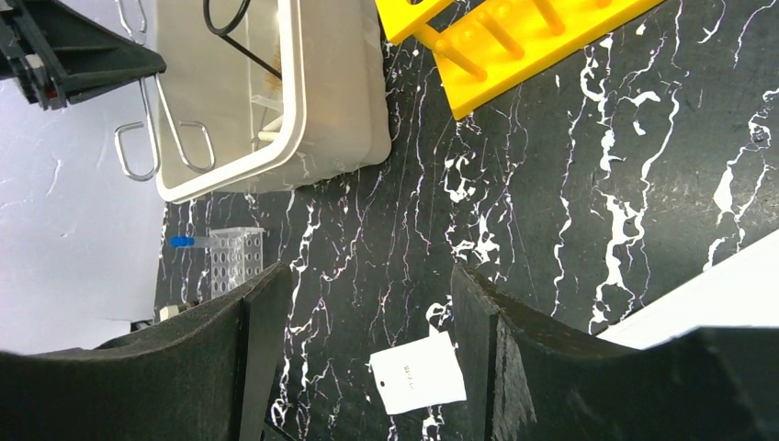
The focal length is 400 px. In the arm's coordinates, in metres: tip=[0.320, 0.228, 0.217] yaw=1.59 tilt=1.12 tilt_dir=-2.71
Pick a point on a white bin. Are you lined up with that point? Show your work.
White bin: pixel (331, 141)
Spot straight below the gripper: (542, 265)
Error right in the image: about -0.127 m
Error up in the image: about 0.097 m
Image right, in the arm's axes = (cos(yaw), sin(yaw)) = (cos(1.59), sin(1.59)) = (-0.019, 1.000)
Image up, in the arm's axes = (-sin(yaw), cos(yaw)) = (-1.000, -0.019)
Move = error right * image right + error up * image up = -0.127 * (-0.019, 1.000) + 0.097 * (-1.000, -0.019) = (-0.095, -0.129) m
Target = tip + move = (0.320, 0.228) + (-0.095, -0.129) = (0.225, 0.099) m
Length of the move = sqrt((-0.095)^2 + (-0.129)^2) = 0.160 m
Lined up (within 0.02 m)? 0.160 >= 0.02, so no
